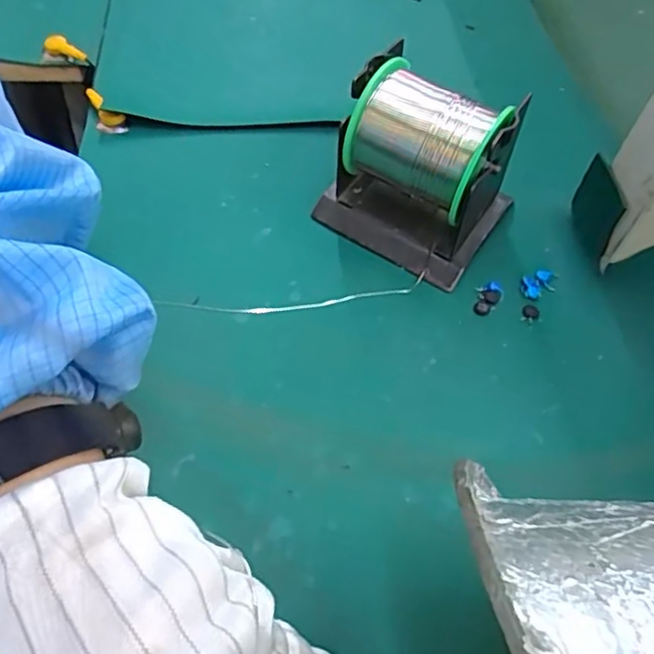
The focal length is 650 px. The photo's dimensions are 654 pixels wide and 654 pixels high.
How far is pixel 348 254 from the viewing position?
367 mm

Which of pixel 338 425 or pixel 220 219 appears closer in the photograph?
pixel 338 425

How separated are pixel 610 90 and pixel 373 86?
0.639 ft

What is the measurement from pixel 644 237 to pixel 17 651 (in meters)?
0.31

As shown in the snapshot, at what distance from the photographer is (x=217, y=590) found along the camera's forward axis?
19.5 centimetres

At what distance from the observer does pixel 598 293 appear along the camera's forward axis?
34.7cm

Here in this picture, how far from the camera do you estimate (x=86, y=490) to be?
0.656ft

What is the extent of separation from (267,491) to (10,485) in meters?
0.12

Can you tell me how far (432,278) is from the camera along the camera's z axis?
354mm

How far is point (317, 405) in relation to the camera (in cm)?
31.7

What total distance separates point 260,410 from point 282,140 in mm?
180

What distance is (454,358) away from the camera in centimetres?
33.4

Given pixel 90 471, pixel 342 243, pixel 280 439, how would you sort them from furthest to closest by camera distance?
pixel 342 243 → pixel 280 439 → pixel 90 471

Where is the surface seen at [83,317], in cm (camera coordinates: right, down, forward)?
(-7.7, -0.3, 20.3)

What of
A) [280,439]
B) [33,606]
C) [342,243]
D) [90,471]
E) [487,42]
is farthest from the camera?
[487,42]

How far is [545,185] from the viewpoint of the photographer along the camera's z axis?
0.40 meters

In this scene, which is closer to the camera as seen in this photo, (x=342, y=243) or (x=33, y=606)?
(x=33, y=606)

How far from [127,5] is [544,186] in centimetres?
38.3

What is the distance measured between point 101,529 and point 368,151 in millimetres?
230

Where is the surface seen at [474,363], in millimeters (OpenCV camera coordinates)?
(75, 18, 333)

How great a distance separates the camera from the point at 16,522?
7.53 inches

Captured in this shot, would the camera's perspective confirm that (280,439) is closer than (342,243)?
Yes

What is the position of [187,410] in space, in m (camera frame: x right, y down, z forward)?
(-0.065, 0.038, 0.305)
